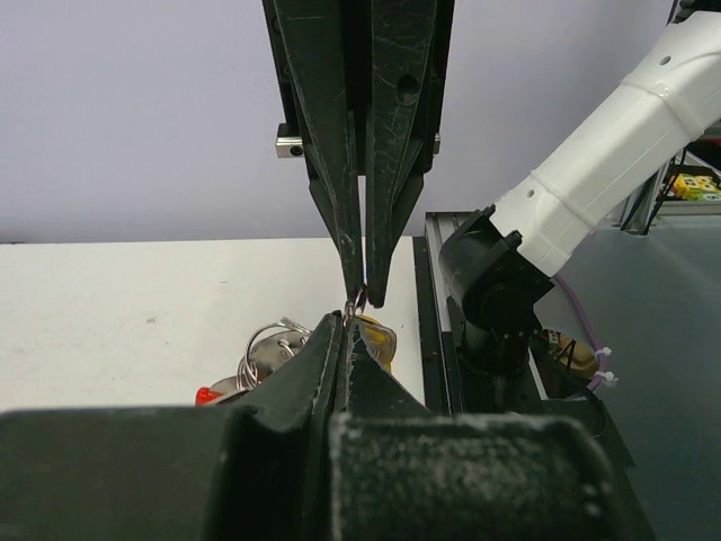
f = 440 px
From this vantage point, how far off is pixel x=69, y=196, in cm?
70.4 cm
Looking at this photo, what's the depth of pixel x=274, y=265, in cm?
60.6 cm
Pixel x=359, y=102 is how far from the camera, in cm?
16.4 cm
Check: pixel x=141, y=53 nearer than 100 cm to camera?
yes
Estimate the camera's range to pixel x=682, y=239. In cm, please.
60.3 cm
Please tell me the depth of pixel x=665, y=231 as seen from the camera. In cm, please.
62.1 cm
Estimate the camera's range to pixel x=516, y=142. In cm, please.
61.4 cm
